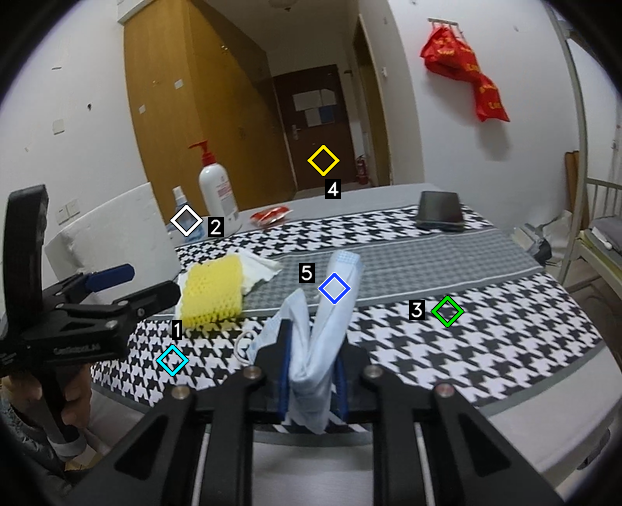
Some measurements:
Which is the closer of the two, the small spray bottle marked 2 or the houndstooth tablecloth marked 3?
houndstooth tablecloth
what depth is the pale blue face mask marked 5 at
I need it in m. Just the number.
0.1
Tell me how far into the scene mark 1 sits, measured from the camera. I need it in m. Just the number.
0.2
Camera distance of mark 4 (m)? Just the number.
3.6
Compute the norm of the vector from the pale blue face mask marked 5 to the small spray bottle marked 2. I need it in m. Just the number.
0.5
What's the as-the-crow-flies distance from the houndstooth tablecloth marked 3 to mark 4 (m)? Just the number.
3.9
